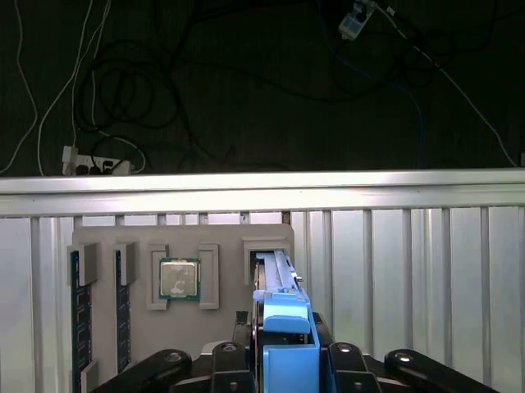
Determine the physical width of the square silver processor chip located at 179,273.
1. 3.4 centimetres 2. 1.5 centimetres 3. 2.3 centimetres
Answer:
1. 3.4 centimetres
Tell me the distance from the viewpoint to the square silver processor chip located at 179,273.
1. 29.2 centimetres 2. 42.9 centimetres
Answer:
1. 29.2 centimetres
